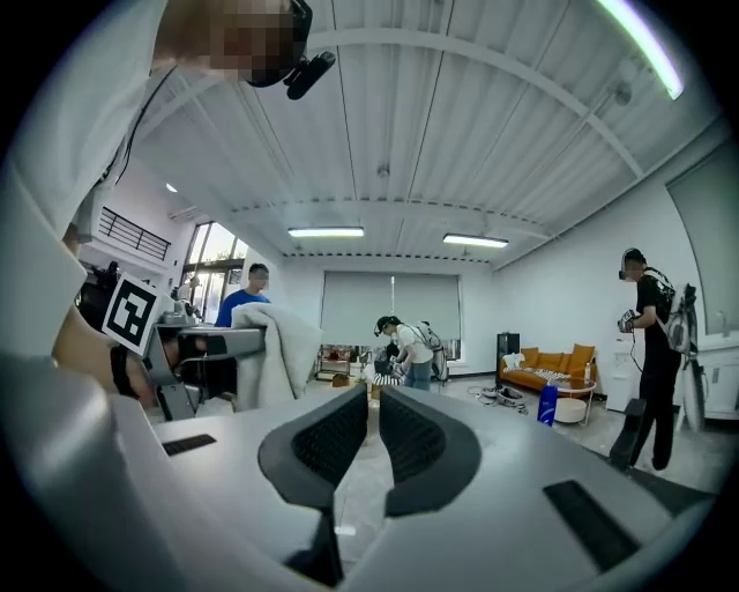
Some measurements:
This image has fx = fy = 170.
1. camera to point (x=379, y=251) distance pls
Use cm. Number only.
429.1
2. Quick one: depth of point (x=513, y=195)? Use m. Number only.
1.970
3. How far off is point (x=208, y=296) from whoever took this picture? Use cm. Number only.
493.5
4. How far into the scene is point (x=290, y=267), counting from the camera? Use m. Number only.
4.640
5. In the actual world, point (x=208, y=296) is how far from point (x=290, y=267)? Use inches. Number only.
145.5
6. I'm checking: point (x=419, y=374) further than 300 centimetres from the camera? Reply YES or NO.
NO.
